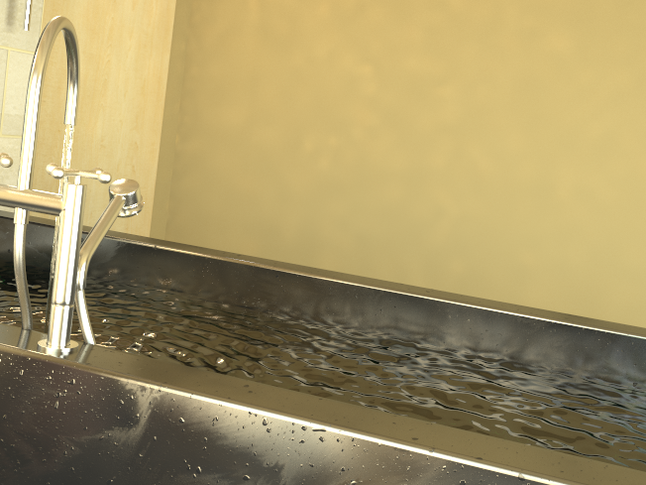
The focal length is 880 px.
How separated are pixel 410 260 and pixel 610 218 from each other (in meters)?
1.01

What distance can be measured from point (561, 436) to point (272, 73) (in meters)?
3.50

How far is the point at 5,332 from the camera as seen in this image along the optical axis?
1272 mm

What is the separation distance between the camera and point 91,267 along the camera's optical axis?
7.59ft

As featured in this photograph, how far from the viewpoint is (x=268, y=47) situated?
15.3ft

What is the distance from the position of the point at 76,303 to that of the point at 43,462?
21cm

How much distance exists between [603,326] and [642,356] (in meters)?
0.10

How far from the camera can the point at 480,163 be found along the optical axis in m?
4.31

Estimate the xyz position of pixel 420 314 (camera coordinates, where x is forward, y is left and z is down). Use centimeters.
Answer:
(200, -22, 16)

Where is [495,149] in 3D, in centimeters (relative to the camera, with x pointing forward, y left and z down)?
(428, -85, -46)

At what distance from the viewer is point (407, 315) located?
6.61ft

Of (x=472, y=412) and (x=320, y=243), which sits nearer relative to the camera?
(x=472, y=412)

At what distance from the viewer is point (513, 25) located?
420 centimetres

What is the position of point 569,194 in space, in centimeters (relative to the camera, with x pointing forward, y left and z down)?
(417, -119, -23)

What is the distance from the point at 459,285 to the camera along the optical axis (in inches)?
173

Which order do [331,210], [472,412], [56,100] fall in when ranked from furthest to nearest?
[331,210], [56,100], [472,412]

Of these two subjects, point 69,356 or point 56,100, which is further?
point 56,100

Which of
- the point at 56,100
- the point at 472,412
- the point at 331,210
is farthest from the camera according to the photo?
the point at 331,210

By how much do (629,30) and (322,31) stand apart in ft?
5.07

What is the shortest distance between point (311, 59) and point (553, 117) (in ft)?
4.26

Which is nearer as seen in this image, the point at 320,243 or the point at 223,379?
the point at 223,379

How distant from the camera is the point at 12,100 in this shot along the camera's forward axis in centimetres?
318

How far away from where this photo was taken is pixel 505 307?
6.41 feet
